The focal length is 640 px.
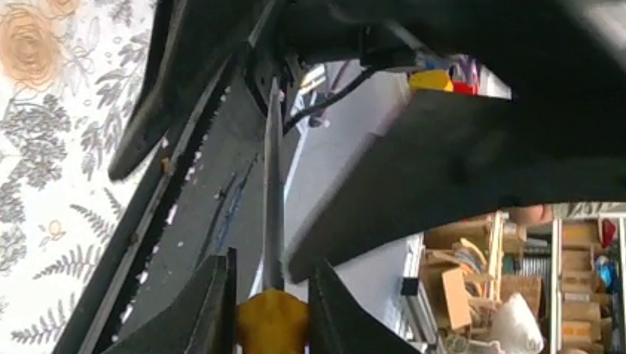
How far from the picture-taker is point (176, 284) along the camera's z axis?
0.415 m

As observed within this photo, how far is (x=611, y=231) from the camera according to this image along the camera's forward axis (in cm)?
432.6

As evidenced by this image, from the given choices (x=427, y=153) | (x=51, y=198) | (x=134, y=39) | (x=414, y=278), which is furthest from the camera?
(x=414, y=278)

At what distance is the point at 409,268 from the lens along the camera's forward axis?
3.175 feet

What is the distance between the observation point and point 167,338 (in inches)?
3.56

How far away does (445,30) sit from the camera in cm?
15.4

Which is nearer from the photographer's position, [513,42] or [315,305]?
[315,305]

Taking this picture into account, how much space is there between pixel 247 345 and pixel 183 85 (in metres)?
0.073

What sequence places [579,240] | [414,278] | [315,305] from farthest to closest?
1. [579,240]
2. [414,278]
3. [315,305]

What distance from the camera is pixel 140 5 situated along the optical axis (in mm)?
392

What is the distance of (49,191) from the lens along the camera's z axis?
318 millimetres

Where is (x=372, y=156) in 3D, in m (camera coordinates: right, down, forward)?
(0.018, -0.006, 0.202)

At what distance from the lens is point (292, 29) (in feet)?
1.856

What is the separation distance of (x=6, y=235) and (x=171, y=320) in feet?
0.750

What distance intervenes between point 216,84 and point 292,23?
123mm

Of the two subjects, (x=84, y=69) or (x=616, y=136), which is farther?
(x=84, y=69)

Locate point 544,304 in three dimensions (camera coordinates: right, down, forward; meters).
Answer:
(1.442, 0.794, 4.056)

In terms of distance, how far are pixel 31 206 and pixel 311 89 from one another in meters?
0.356

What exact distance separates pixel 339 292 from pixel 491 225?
3836 mm

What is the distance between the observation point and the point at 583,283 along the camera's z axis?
4090 millimetres

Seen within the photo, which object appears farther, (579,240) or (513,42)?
(579,240)

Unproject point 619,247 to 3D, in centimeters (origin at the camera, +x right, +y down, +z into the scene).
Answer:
(196.9, 45.6, 421.0)

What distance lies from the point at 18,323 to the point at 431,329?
76.7cm
